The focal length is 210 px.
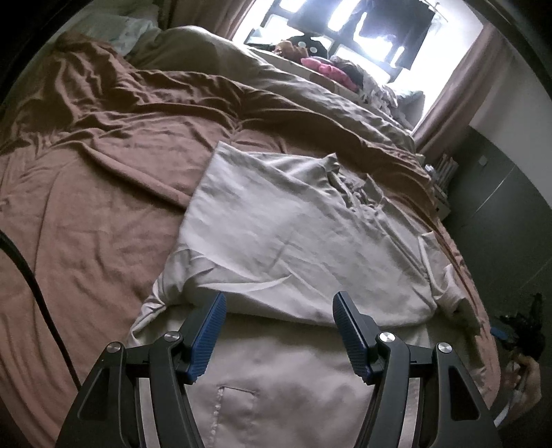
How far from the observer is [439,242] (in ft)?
1.807

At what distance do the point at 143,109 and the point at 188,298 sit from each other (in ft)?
1.515

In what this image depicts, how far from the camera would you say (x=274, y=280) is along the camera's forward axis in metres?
0.224

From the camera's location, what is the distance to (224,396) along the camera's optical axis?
13.0 centimetres

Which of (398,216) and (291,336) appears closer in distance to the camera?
(291,336)

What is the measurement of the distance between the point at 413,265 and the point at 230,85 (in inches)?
25.93

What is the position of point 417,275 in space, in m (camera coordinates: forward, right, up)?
(0.366, 0.288, -0.073)

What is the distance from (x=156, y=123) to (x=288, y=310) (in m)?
0.443

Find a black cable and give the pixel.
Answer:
[31,279]

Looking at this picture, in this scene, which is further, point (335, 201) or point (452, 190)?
point (452, 190)

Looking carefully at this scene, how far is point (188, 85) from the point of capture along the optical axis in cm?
44.6

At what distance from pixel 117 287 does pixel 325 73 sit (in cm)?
157.0

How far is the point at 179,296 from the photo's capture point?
0.547ft

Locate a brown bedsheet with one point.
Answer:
[90,214]

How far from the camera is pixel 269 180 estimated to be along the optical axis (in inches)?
13.35

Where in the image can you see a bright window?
[345, 31]

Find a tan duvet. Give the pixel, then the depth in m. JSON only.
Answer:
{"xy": [310, 103], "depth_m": 0.676}

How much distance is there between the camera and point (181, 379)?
6.0 centimetres

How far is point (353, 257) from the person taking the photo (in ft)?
1.009

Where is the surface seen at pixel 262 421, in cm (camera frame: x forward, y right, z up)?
(12.5, -1.3, -14.7)

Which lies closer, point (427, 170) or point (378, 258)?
point (378, 258)
